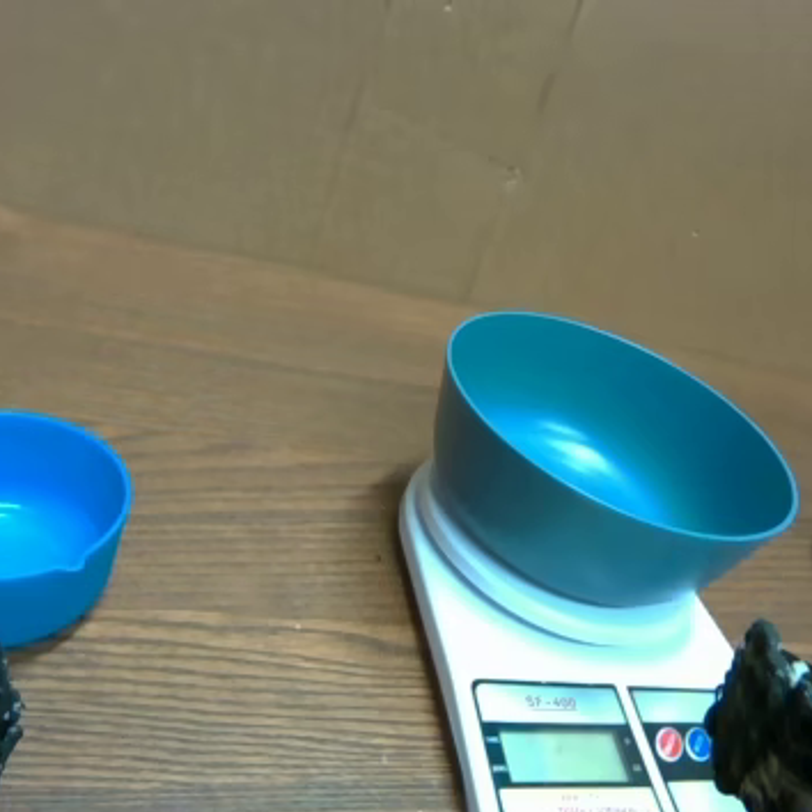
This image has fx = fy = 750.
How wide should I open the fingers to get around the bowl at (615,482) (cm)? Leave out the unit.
13.4

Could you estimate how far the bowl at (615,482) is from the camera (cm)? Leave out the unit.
40.8

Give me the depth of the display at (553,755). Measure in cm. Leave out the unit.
27.6

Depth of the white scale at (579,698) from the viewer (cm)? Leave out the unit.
29.8

